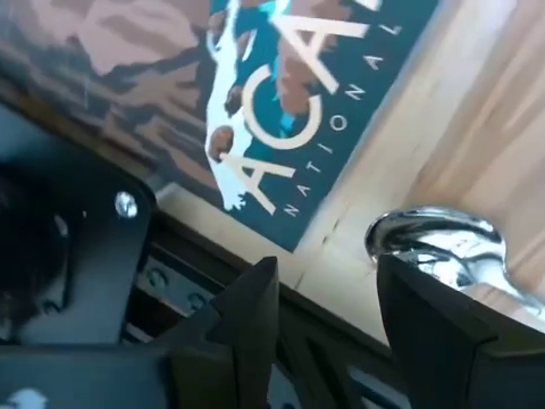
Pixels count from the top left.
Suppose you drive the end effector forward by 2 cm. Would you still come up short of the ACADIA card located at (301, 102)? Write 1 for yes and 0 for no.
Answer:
1
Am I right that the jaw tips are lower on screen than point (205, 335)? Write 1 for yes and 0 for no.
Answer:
0
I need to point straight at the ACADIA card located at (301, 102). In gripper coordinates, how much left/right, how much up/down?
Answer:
left 0.7 cm, then up 4.6 cm
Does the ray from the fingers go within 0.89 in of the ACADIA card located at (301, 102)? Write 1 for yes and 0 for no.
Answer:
0
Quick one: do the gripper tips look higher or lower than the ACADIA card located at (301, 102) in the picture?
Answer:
lower
